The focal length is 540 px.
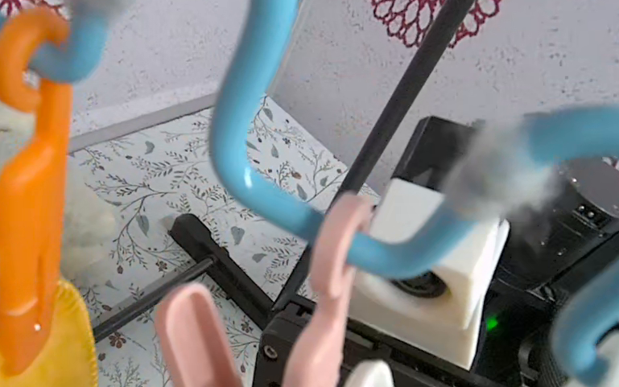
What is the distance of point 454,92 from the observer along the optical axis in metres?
0.856

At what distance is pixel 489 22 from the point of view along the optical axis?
806 millimetres

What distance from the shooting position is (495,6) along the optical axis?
31.33 inches

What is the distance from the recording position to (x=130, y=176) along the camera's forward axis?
27.43 inches

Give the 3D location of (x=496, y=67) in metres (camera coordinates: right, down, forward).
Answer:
(0.251, -0.155, 0.813)

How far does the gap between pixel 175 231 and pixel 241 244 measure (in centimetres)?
8.9

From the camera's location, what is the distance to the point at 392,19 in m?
0.882

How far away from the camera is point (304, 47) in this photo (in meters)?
0.977

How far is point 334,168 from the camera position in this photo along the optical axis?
2.974 feet

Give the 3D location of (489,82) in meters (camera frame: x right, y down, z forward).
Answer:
(0.245, -0.138, 0.823)

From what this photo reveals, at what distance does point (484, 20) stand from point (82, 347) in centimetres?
77.6

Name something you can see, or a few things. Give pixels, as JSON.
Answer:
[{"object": "light-blue hanger", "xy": [256, 19]}]

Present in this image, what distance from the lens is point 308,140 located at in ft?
3.080
